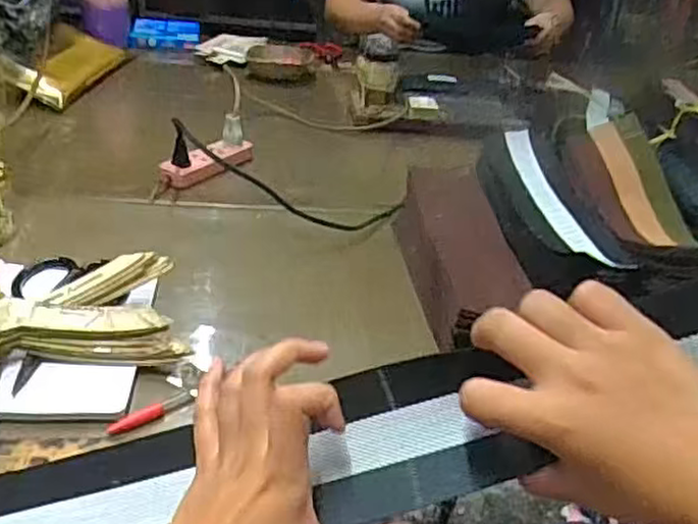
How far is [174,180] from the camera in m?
0.914

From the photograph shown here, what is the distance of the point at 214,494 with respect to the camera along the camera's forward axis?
343mm

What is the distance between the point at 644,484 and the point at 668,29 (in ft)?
7.156

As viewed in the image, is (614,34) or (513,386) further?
(614,34)

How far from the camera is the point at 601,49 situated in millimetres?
2181

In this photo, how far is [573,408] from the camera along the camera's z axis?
0.973ft

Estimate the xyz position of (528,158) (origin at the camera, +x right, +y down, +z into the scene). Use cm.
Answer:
(20.0, -11.5, 79.3)

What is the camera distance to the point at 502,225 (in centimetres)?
73.8

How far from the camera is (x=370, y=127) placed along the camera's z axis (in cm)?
115.5

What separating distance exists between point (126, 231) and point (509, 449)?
56.6 cm

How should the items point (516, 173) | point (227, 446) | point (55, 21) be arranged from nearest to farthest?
point (227, 446)
point (516, 173)
point (55, 21)

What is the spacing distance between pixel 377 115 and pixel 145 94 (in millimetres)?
552

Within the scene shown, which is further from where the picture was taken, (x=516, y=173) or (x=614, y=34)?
(x=614, y=34)

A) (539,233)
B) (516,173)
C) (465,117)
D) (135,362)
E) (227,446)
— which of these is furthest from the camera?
(465,117)

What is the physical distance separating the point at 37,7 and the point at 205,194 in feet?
2.168

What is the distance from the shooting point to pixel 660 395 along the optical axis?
0.291 meters

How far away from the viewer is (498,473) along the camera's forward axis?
13.74 inches

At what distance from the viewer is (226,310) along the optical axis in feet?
2.286

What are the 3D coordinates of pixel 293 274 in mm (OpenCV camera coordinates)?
(-57, 13, 742)

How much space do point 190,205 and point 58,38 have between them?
708mm

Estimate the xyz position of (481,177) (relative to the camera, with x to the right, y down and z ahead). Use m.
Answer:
(0.150, -0.096, 0.809)

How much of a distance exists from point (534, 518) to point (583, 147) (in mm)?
448

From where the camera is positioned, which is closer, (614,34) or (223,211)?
(223,211)
